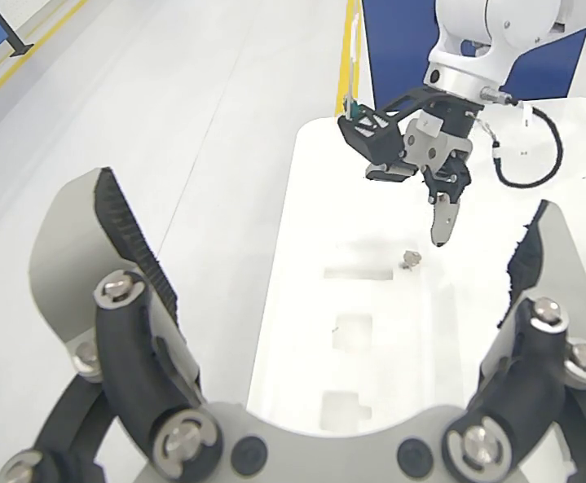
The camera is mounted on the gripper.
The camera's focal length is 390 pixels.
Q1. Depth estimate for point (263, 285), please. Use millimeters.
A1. I'd estimate 1331 mm.

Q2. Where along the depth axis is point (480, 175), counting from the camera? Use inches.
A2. The depth is 24.4 in.

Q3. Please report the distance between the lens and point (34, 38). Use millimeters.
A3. Looks like 2981 mm.

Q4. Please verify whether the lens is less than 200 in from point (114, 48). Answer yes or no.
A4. yes

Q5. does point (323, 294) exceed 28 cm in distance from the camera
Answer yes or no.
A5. yes

